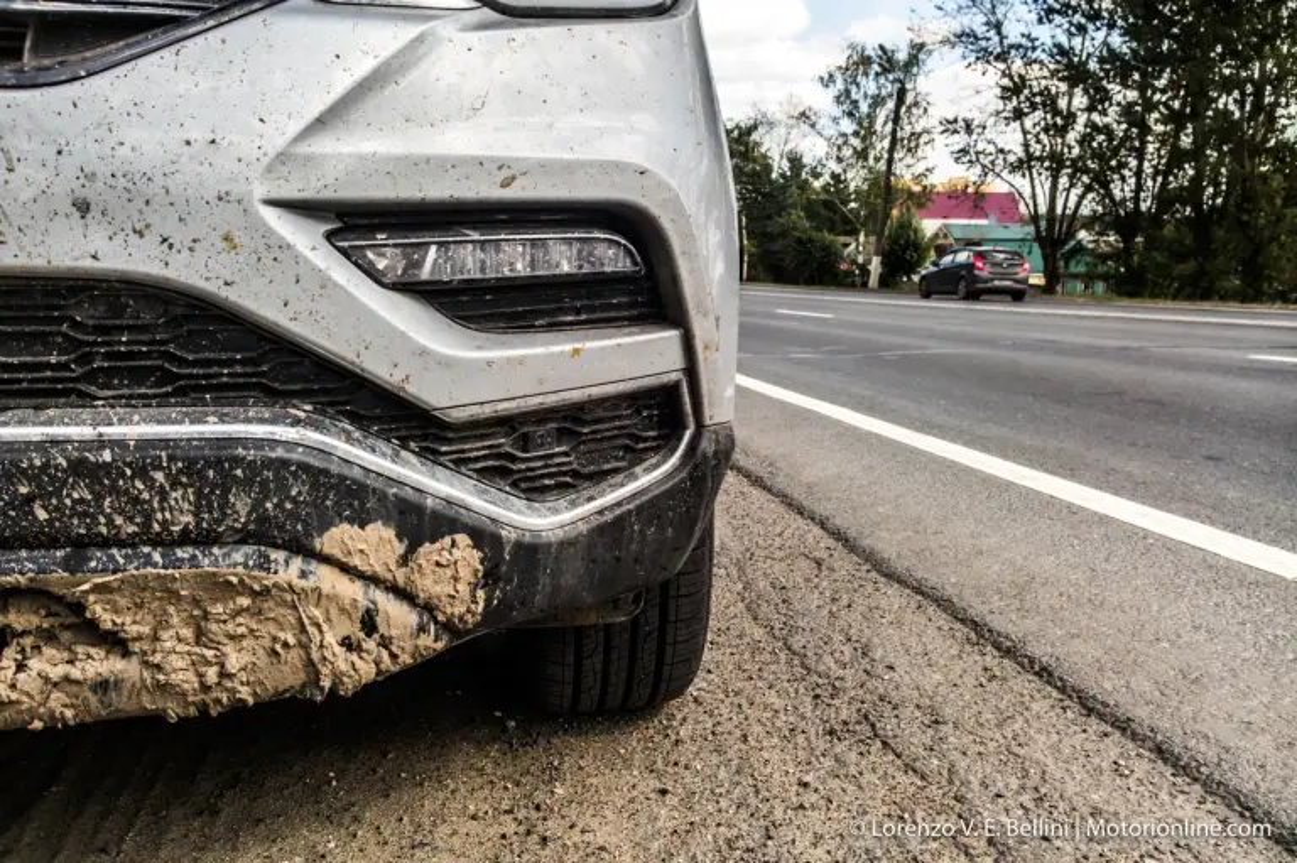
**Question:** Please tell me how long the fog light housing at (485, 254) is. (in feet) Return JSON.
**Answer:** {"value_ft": 1.0}

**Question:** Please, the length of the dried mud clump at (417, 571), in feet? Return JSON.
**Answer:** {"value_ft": 0.5}

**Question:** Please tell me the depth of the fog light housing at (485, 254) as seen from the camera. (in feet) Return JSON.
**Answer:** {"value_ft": 4.8}

